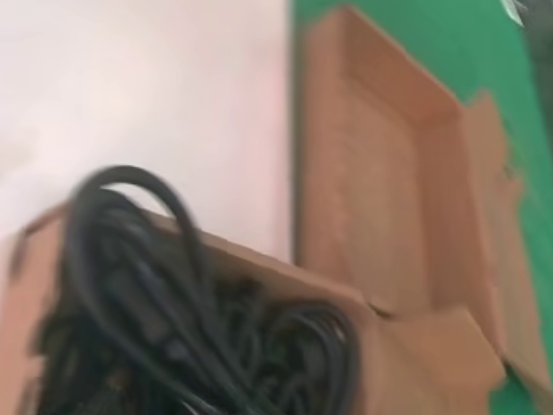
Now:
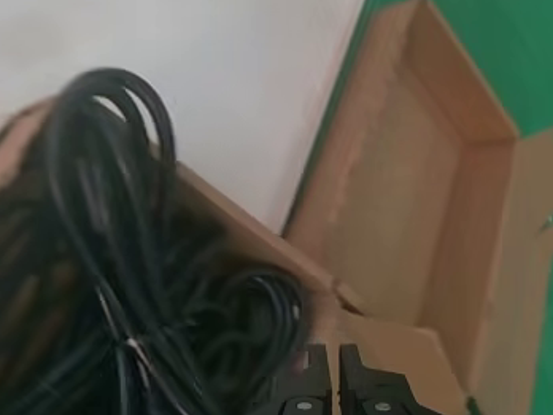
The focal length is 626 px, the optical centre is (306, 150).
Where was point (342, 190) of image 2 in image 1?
[339, 206]
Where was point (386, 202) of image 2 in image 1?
[369, 204]
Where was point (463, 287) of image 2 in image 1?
[461, 259]
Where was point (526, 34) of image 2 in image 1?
[428, 9]
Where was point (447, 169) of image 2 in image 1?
[407, 155]
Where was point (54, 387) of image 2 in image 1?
out of view
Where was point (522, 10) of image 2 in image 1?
out of view
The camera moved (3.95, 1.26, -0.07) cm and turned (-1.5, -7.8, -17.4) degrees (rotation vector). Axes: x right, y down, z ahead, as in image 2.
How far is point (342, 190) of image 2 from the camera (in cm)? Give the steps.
Match in image 1: (339, 206)
Lens distortion: small
Corrected for the turn = (339, 206) rotated by (1.5, 7.8, 17.4) degrees = (408, 211)
Shift in x = 408 - 342 = 66 px
Pixels from centre = 408 - 306 = 102 px
Depth = (focal length * move right - pixels from centre * move ahead) / shift = (626 * 3.95 - 102 * (-0.07)) / 66 = (2472.7 - (-7.14)) / 66 = 2479.84 / 66 = 37.6 cm
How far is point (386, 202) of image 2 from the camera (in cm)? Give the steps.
Match in image 1: (369, 204)
Lens distortion: small
Corrected for the turn = (369, 204) rotated by (1.5, 7.8, 17.4) degrees = (438, 218)
Shift in x = 438 - 386 = 52 px
Pixels from centre = 438 - 306 = 132 px
Depth = (focal length * move right - pixels from centre * move ahead) / shift = (626 * 3.95 - 132 * (-0.07)) / 52 = (2472.7 - (-9.24)) / 52 = 2481.94 / 52 = 47.7 cm
